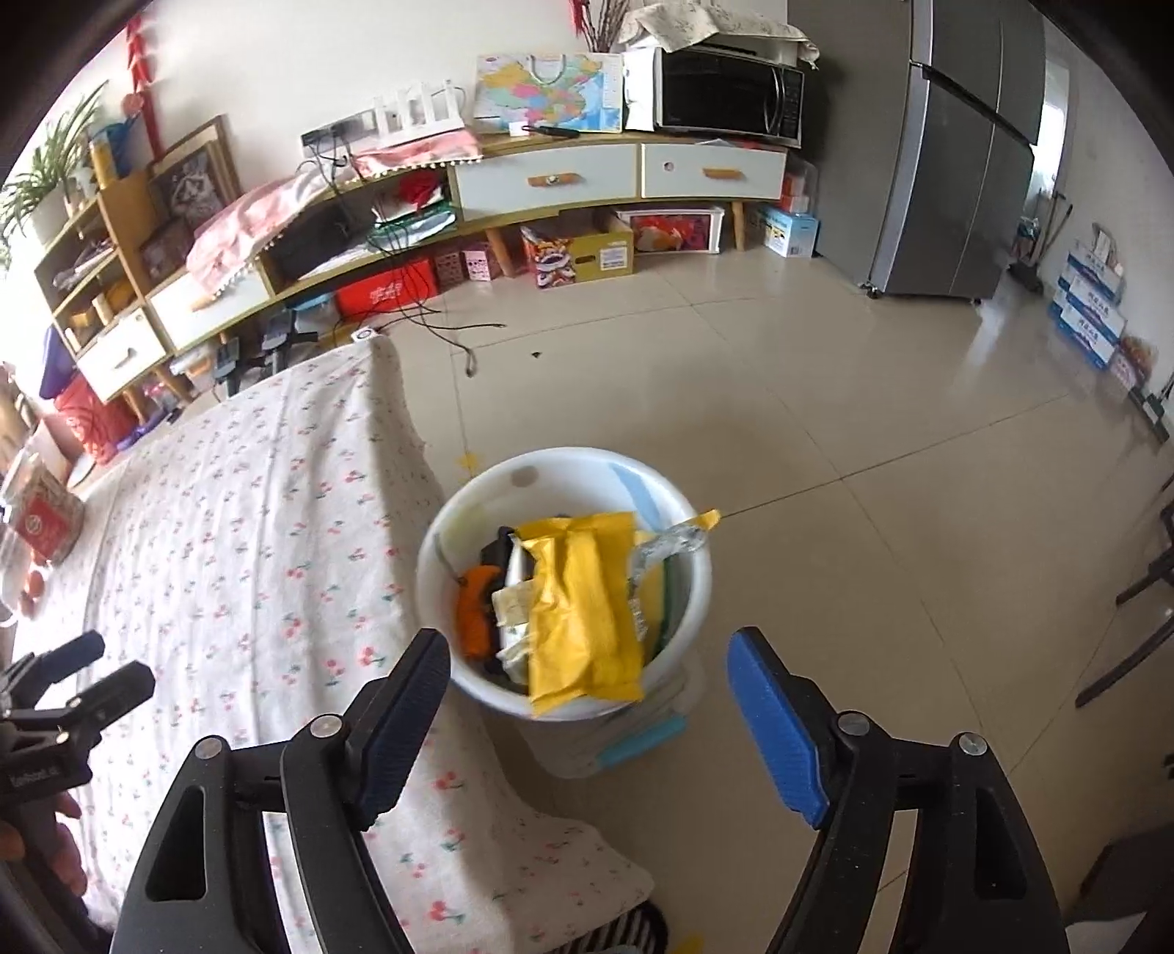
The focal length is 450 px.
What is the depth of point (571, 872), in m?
0.237
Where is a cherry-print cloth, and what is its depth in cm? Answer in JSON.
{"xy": [246, 555], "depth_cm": 27.6}
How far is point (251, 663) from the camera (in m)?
0.226
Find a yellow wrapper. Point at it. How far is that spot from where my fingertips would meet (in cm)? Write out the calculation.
Where the fingertips would meet: pixel (593, 641), depth ≈ 12.9 cm
Yellow wrapper: pixel (585, 647), depth ≈ 22.5 cm
Ahead = object depth - fingertip depth = 22.5 - 12.9 = 9.6 cm
Right of the fingertips ≈ -0.4 cm
Down from the fingertips ≈ 3.1 cm
Distance = √(ahead² + right² + down²) = √(9.6² + (-0.4)² + 3.1²) = 10.1 cm
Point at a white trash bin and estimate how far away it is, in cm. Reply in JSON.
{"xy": [572, 481], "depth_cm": 34.2}
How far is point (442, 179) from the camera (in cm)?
88.9
